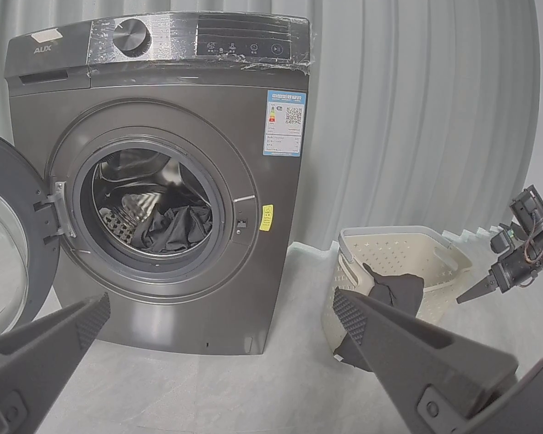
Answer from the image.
<question>Less than 0.7 m from the camera: is that where the spot at pixel (93, 196) is?</question>
<answer>Yes</answer>
<question>Please identify which of the spot at pixel (227, 42) and the spot at pixel (248, 224) is nearest the camera.</question>
<answer>The spot at pixel (227, 42)</answer>
<question>need distance the spot at pixel (209, 146) to the spot at pixel (298, 56)</question>
<answer>0.213 m</answer>
